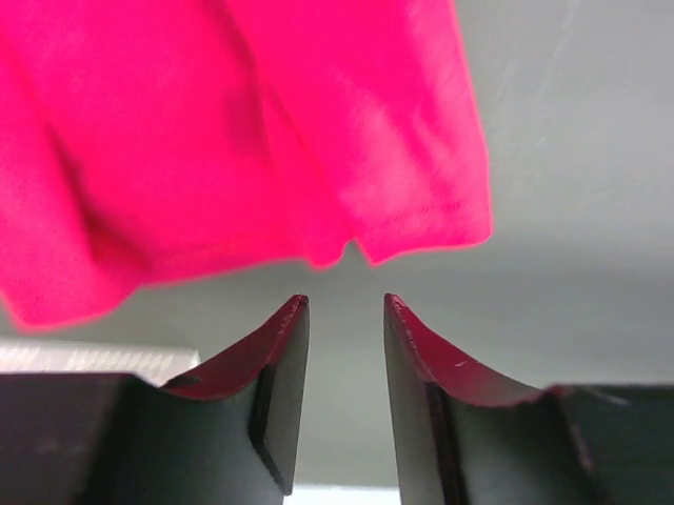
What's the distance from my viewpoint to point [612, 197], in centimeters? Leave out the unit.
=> 19.4
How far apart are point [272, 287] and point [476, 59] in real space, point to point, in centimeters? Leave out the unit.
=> 14.8
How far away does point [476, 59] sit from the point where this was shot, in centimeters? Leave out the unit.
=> 15.7
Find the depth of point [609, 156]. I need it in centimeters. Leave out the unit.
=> 18.1
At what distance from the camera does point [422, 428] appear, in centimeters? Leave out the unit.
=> 7.6
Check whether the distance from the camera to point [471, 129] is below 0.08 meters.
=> no
